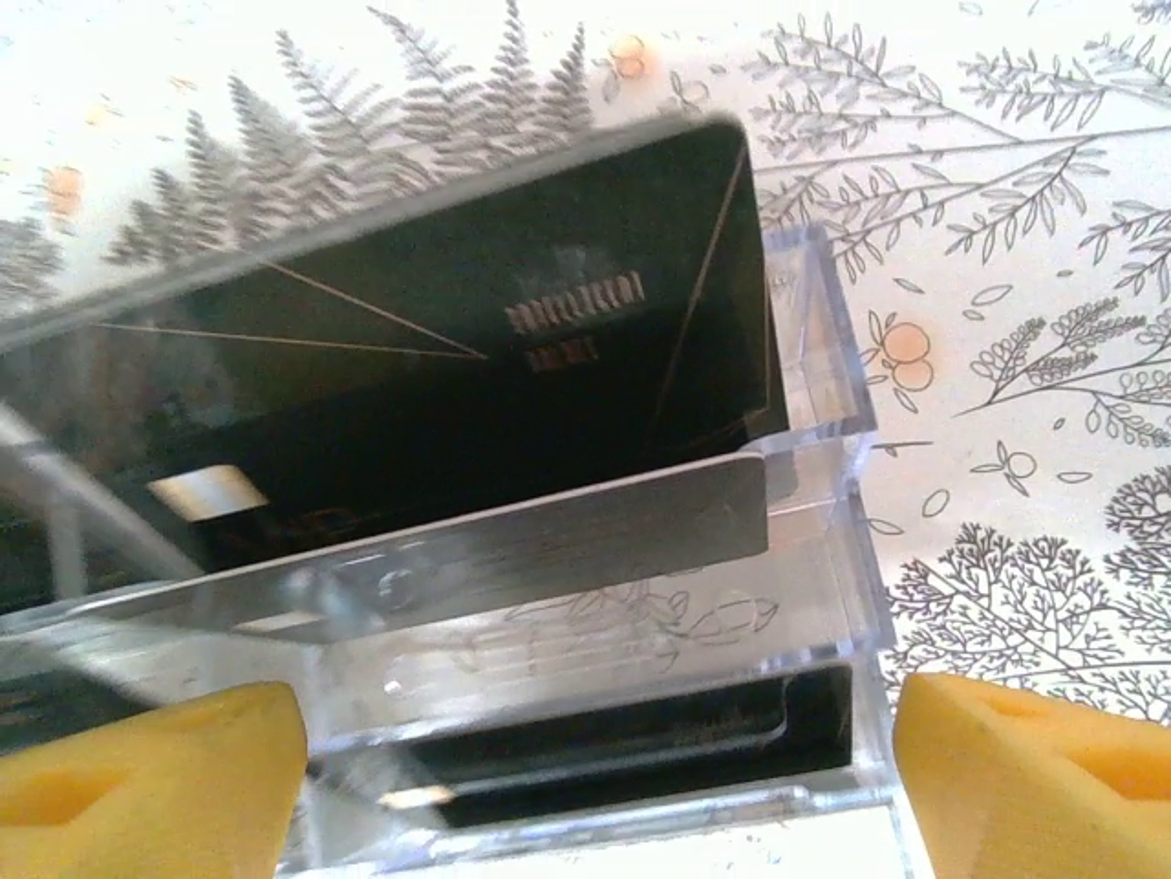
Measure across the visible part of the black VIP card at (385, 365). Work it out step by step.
Actual size: about 8.4 cm
Opposite edges: (65, 449), (763, 268)
Apparent size = sqrt((763 - 65)^2 + (449 - 268)^2) = 721 px
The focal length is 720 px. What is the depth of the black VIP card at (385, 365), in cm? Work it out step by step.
Distance = focal length * actual size / apparent size = 720 * 8.4 / 721 = 8.4 cm
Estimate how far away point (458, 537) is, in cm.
8.3
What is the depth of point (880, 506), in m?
0.162
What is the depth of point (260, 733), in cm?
8.2
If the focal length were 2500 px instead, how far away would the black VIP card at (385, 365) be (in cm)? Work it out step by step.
Distance = focal length * actual size / apparent size = 2500 * 8.4 / 721 = 29.1 cm
